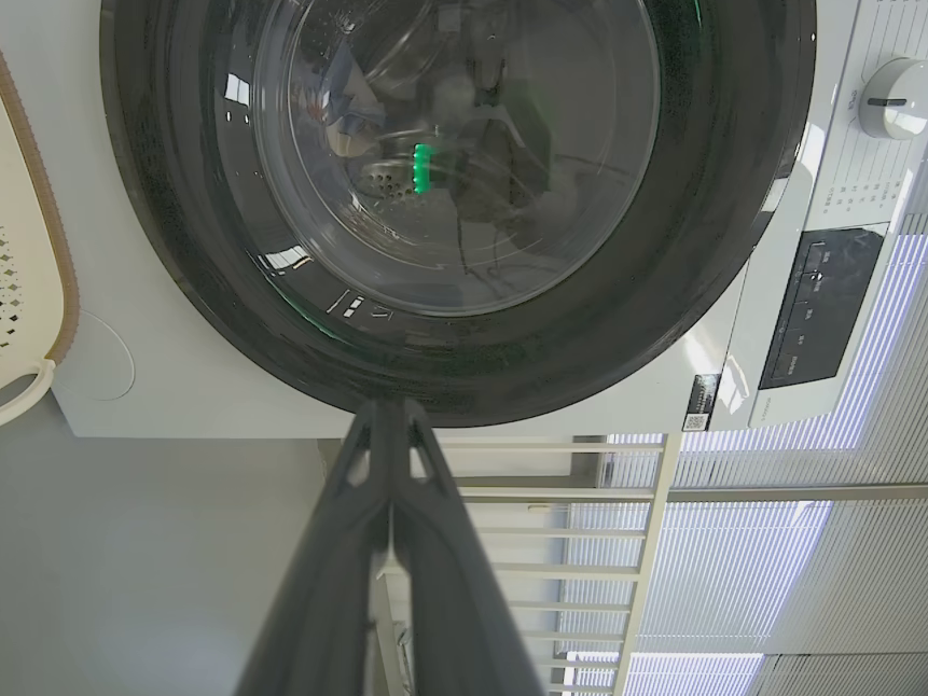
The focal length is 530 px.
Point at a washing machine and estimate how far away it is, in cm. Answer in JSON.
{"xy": [508, 191], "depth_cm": 39.8}
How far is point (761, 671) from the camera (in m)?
1.85
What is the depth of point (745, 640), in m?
1.79
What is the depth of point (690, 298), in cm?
35.9
